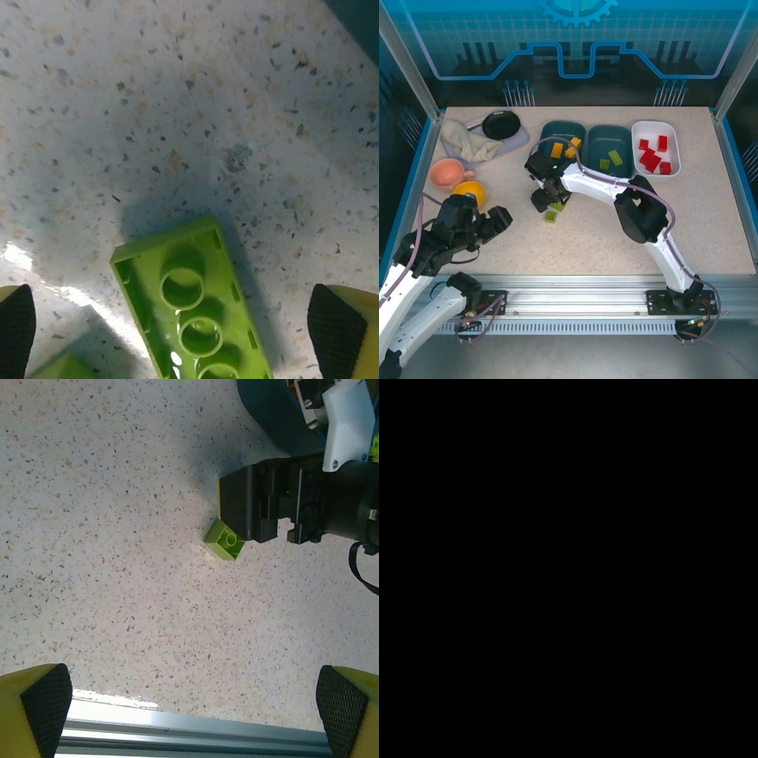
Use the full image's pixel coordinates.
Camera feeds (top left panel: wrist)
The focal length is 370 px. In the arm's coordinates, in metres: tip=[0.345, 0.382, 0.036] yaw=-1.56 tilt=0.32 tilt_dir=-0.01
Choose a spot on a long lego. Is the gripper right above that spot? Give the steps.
Long lego: pixel (193, 309)
Spot straight below the gripper: (170, 284)
Error right in the picture ~ 0.006 m
Error up in the picture ~ -0.009 m
Picture right, in the arm's axes = (cos(yaw), sin(yaw)) = (cos(-1.56), sin(-1.56)) = (0.011, -1.000)
Picture up, in the arm's axes = (-sin(yaw), cos(yaw)) = (1.000, 0.011)
Move = error right * picture right + error up * picture up = 0.006 * (0.011, -1.000) + (-0.009) * (1.000, 0.011) = (-0.009, -0.006) m
Goal = tip + move = (0.345, 0.382) + (-0.009, -0.006) = (0.336, 0.376) m
Distance to move = sqrt((-0.009)**2 + (-0.006)**2) = 0.011 m
Lined up (within 0.02 m)? 0.011 < 0.02, so yes
